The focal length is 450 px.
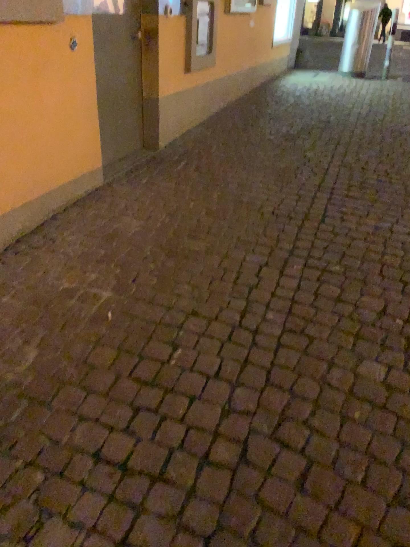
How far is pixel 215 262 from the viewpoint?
8.05ft

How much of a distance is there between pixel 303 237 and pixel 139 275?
1.07 m

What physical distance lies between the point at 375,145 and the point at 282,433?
391cm

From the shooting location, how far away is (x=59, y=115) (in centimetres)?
265

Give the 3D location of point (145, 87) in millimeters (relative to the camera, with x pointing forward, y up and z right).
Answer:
(3736, 1482, -486)

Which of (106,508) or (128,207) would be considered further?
(128,207)

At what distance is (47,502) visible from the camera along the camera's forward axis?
1287 millimetres

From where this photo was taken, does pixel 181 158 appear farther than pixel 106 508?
Yes

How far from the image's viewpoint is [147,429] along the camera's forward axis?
4.99 feet

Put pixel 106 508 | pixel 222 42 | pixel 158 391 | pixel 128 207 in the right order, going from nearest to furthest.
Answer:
pixel 106 508 < pixel 158 391 < pixel 128 207 < pixel 222 42

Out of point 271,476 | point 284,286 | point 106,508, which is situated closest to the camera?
point 106,508

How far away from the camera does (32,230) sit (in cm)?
261

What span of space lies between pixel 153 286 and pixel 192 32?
9.55 feet

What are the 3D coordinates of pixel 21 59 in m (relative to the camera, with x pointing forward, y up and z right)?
(2.27, 1.04, -0.92)

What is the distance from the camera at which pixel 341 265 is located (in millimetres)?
2480

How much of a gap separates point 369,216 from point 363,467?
204 cm

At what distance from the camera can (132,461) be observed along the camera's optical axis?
1411mm

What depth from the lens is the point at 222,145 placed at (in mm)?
4363

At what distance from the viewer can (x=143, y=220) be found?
9.38 ft

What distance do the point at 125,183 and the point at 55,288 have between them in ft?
4.68

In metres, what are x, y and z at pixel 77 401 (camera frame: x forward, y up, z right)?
(1.61, -0.48, -0.45)

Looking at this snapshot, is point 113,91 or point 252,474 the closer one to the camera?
point 252,474

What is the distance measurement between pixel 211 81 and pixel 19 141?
299cm
